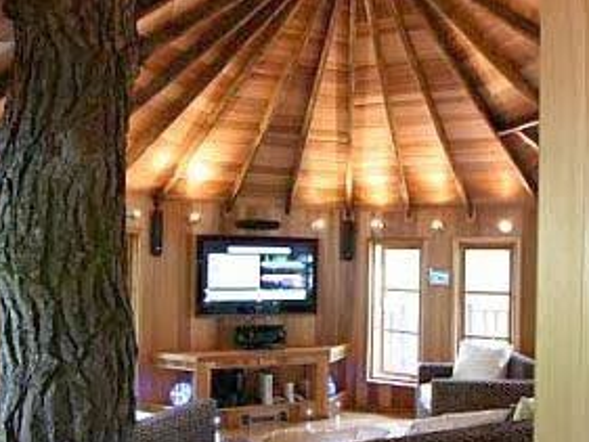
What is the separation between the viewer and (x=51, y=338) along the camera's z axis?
6.95 ft

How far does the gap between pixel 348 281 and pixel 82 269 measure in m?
5.50

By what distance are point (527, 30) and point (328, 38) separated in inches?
67.9

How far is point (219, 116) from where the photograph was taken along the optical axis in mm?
5946

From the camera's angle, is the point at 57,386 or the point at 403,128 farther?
the point at 403,128

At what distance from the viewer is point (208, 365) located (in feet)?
21.5

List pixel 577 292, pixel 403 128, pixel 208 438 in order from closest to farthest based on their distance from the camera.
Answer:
pixel 577 292 → pixel 208 438 → pixel 403 128

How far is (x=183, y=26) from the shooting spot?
4.20 metres

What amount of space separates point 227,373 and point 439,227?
2.69m

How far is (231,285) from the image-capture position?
7.04 metres

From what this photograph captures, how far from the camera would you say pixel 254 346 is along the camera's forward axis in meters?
6.95

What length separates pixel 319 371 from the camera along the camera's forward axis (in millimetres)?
7000

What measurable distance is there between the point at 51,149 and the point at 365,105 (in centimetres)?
447

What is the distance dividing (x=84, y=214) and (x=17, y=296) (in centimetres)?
32

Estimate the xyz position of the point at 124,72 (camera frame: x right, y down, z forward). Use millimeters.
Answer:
(-559, -493, 2311)

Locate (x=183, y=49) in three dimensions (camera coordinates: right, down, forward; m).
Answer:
(-0.77, -1.20, 4.84)

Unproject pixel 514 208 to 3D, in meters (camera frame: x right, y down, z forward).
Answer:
(2.23, -0.13, 6.68)

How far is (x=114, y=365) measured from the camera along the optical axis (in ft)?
7.20

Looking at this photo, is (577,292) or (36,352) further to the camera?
(36,352)

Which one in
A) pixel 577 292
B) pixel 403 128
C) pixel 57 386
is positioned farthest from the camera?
pixel 403 128

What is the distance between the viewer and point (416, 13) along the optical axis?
522 cm

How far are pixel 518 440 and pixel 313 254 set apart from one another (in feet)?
13.5

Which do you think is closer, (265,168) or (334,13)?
(334,13)
